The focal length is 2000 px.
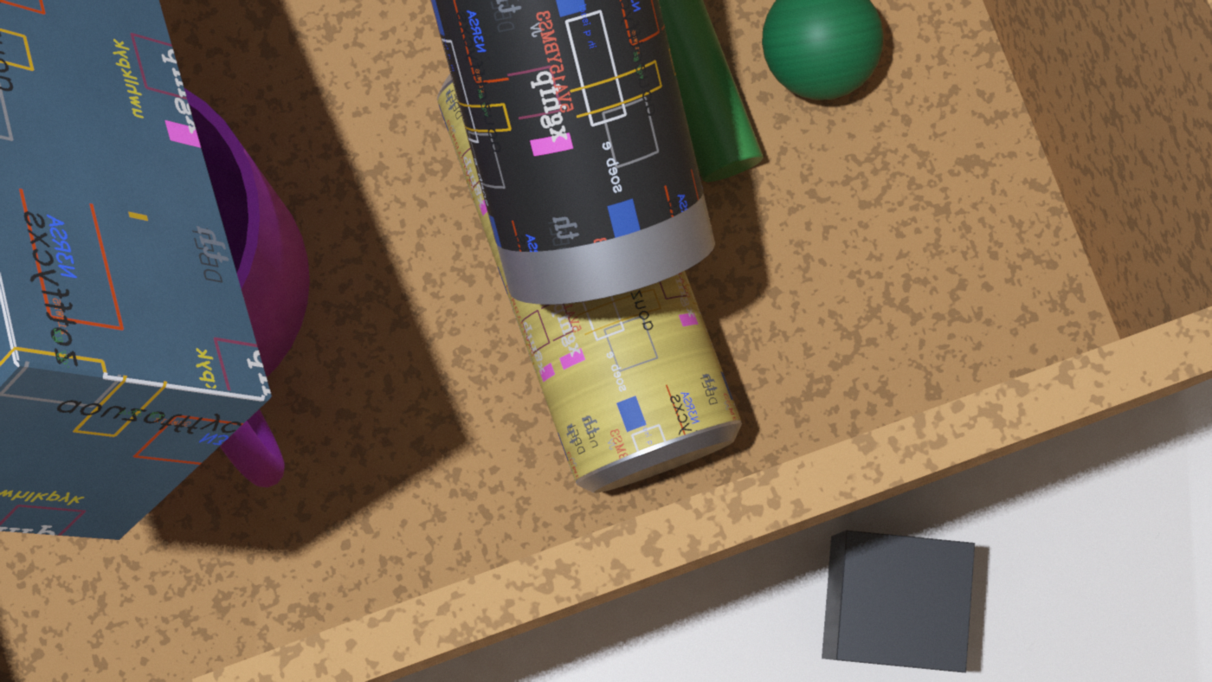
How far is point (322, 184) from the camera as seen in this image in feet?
2.095

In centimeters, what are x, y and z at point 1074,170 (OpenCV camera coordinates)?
(14.5, -5.3, 61.8)

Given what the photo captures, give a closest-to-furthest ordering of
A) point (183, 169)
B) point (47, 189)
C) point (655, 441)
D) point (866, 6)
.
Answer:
point (47, 189), point (183, 169), point (655, 441), point (866, 6)

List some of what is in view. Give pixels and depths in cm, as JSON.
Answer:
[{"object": "ball", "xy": [822, 45], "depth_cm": 60.9}]

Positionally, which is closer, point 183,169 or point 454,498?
point 183,169

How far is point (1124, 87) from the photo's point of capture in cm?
55.1

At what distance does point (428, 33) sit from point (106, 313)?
243 mm

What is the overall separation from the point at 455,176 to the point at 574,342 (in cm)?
8.7

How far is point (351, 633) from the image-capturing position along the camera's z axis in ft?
1.487

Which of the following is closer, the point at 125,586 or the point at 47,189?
the point at 47,189

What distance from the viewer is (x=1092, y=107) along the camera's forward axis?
1.911 feet

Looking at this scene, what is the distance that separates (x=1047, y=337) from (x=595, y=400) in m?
0.154

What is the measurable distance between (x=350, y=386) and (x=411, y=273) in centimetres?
4.1

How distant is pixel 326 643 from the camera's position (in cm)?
45.3

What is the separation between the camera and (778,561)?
2.052ft

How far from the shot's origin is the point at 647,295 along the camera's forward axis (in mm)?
583

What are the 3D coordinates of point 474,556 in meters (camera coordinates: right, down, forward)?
(-0.041, 0.067, 0.622)

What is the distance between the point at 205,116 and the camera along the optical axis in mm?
543
